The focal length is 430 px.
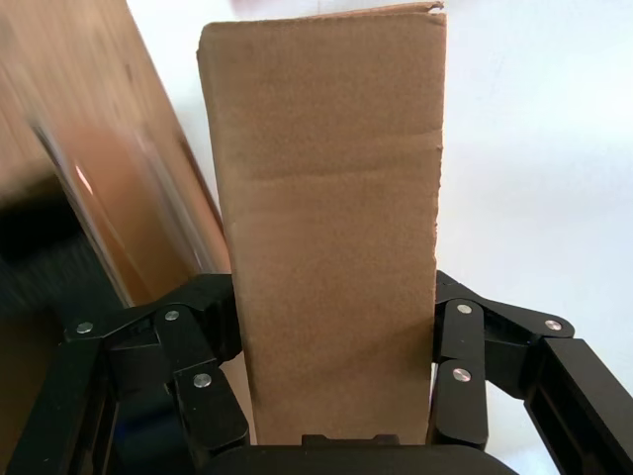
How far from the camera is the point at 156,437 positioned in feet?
1.567

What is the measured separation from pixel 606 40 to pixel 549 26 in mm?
50

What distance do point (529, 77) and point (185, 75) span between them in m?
0.300

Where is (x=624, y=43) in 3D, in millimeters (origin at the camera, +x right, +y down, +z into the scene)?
(258, -164, 376)

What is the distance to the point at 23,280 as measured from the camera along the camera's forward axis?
1.233 feet

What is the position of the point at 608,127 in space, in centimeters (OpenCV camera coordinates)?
(25.6, -9.7, 39.1)

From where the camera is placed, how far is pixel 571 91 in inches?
15.10

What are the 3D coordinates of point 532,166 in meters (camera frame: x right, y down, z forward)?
(0.193, -0.063, 0.396)

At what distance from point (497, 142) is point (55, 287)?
0.418 m

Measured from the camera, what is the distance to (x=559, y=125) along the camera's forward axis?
389mm

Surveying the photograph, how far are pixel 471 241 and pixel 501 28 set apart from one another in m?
0.185

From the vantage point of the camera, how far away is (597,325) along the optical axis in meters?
0.432

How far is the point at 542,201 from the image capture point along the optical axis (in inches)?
15.89

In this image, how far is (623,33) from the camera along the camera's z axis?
37.4 centimetres

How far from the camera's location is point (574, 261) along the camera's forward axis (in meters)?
0.417

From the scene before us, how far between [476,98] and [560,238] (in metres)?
0.153

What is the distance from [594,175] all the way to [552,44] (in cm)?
12.2

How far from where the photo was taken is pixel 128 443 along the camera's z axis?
481mm
